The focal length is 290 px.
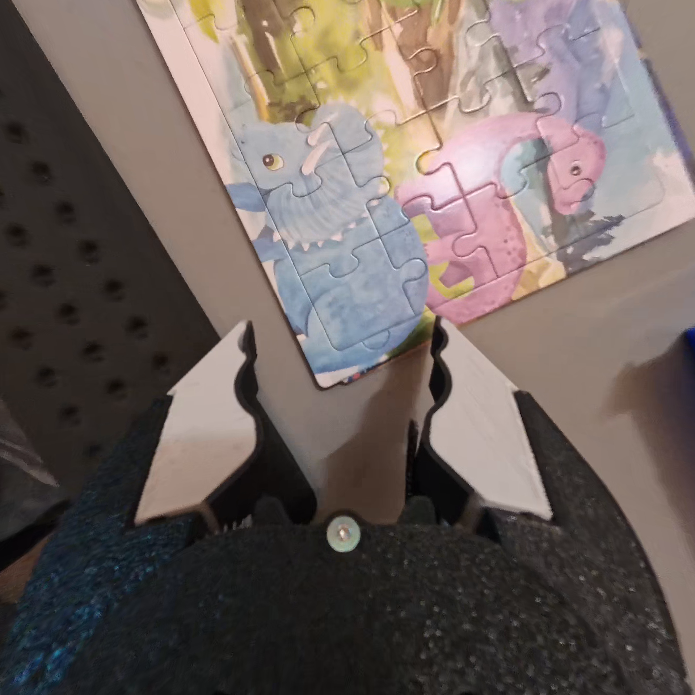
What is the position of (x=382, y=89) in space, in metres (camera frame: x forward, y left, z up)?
(0.154, -0.018, 0.136)

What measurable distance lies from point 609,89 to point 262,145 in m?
0.185

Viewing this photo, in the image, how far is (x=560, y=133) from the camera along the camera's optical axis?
0.507 feet

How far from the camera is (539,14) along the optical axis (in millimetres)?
151

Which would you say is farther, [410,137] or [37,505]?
[37,505]

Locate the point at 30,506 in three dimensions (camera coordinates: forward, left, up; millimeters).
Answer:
(236, 257, -129)

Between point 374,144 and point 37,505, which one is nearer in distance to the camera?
point 374,144

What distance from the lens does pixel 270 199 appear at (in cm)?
15.9

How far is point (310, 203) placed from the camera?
15.9 cm

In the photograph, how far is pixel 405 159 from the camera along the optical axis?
0.157 m

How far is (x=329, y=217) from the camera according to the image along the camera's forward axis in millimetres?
159

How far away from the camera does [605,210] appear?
6.15 inches

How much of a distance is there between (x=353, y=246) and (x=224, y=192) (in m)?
0.077

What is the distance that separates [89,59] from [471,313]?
0.809 ft

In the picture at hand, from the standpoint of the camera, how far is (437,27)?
0.499 ft

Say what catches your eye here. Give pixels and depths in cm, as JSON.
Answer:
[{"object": "assembled dinosaur puzzle", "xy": [432, 169], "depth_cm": 15.7}, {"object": "black perforated panel", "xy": [75, 263], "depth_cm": 14.1}, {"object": "grey table", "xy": [564, 357], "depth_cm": 16.2}]

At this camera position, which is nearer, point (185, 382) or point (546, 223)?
point (185, 382)

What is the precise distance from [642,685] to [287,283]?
16.4 centimetres
